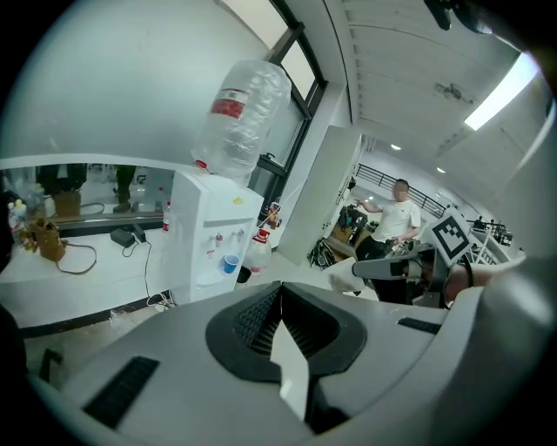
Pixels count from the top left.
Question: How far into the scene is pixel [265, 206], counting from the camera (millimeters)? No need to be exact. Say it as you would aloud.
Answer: one thousand four hundred thirty-four millimetres

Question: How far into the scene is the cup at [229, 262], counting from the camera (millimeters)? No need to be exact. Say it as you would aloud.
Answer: five hundred ninety-six millimetres

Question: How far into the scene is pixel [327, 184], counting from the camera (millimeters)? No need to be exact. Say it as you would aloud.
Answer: one thousand five hundred five millimetres

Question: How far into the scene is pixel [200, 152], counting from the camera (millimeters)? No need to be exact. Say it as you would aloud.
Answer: four hundred nine millimetres

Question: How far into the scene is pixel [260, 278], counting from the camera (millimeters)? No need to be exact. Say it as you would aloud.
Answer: one thousand three hundred one millimetres

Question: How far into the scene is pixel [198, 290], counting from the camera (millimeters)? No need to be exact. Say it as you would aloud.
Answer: four hundred ninety-five millimetres

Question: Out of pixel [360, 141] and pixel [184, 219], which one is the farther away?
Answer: pixel [360, 141]

